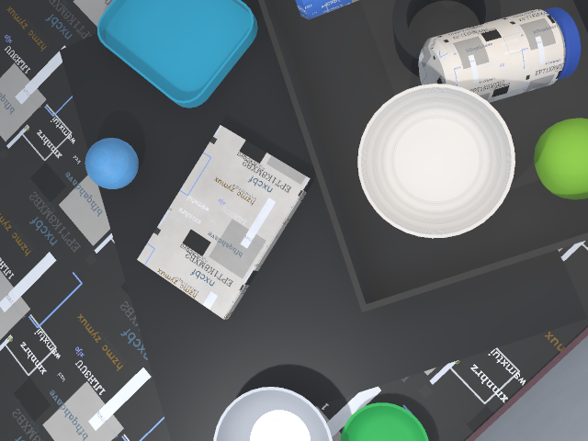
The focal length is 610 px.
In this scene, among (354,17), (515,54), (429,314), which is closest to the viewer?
(515,54)

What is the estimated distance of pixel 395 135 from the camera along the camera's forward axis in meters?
0.559

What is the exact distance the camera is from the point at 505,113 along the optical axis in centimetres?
62.4

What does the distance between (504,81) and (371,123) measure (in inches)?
4.71

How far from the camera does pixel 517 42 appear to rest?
52.4 cm

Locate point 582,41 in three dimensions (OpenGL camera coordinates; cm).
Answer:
(29.2, 18.0, -61.7)

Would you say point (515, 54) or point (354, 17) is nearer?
point (515, 54)

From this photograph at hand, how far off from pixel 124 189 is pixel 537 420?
73.8 cm

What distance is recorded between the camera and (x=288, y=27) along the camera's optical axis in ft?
2.240

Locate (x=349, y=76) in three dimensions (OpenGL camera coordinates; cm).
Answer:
(6.0, 15.5, -66.2)

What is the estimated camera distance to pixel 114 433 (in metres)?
0.672

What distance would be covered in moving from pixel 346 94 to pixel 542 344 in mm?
323

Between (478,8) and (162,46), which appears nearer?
(478,8)

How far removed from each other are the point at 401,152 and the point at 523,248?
0.163 meters

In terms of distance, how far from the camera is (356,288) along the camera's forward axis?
51.7 cm

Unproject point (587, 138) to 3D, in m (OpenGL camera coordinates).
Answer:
(0.257, 0.072, -0.536)

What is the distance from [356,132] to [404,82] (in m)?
0.074

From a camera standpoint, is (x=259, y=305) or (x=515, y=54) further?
(x=259, y=305)

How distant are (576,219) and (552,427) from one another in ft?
1.439

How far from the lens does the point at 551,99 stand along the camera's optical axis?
2.024 feet

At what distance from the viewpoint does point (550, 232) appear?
0.602 meters

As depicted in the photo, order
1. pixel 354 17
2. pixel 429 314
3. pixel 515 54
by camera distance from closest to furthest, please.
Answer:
pixel 515 54 < pixel 429 314 < pixel 354 17

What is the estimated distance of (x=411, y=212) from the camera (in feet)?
1.844
